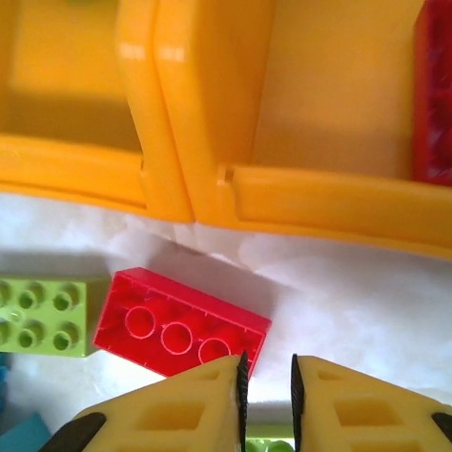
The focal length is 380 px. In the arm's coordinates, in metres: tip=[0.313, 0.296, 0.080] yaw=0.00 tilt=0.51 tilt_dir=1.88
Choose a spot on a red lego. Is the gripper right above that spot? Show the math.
Red lego: pixel (166, 326)
Going straight down, the gripper lands at: (294, 320)
Gap right in the picture ≈ -0.049 m
Gap up in the picture ≈ 0.001 m
Picture right, in the arm's axes = (cos(yaw), sin(yaw)) = (cos(0.00), sin(0.00)) = (1.000, 0.000)
Picture up, in the arm's axes = (-sin(yaw), cos(yaw)) = (0.000, 1.000)
Move = gap right × picture right + gap up × picture up = -0.049 × (1.000, 0.000) + 0.001 × (0.000, 1.000) = (-0.049, 0.001) m
Goal = tip + move = (0.313, 0.296) + (-0.049, 0.001) = (0.264, 0.297) m
Length of the move = √((-0.049)² + 0.001²) = 0.049 m
Lined up (within 0.02 m)? 0.049 ≥ 0.02, so no
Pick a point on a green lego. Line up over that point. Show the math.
Green lego: pixel (13, 315)
Going straight down, the gripper lands at: (294, 320)
Gap right in the picture ≈ -0.117 m
Gap up in the picture ≈ 0.004 m
Picture right, in the arm's axes = (cos(yaw), sin(yaw)) = (cos(0.00), sin(0.00)) = (1.000, 0.000)
Picture up, in the arm's axes = (-sin(yaw), cos(yaw)) = (0.000, 1.000)
Move = gap right × picture right + gap up × picture up = -0.117 × (1.000, 0.000) + 0.004 × (0.000, 1.000) = (-0.117, 0.004) m
Goal = tip + move = (0.313, 0.296) + (-0.117, 0.004) = (0.196, 0.300) m
Length of the move = √((-0.117)² + 0.004²) = 0.117 m
Lined up before moving (within 0.02 m)? 0.117 ≥ 0.02, so no
